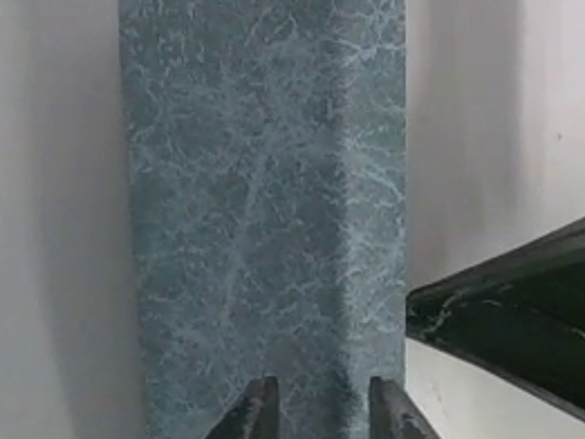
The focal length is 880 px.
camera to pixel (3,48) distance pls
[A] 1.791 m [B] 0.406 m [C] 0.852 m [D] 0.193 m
[D]
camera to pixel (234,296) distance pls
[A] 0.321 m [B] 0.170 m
[B]
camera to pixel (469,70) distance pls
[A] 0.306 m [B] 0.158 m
[A]
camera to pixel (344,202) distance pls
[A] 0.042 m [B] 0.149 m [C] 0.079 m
[B]
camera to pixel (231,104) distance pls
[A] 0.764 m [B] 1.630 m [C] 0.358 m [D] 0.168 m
[D]
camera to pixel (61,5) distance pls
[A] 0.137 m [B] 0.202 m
[B]
